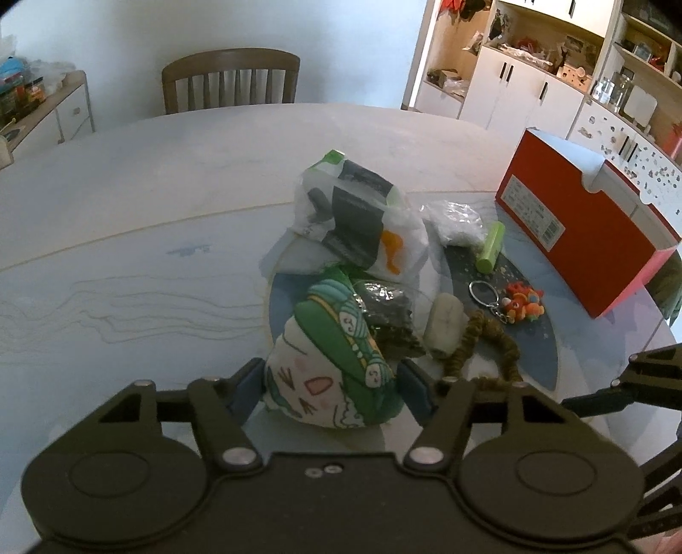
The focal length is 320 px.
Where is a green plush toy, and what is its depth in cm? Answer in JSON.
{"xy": [327, 373], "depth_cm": 11.9}
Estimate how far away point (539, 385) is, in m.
0.182
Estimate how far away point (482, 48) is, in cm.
156.9
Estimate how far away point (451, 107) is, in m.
2.071
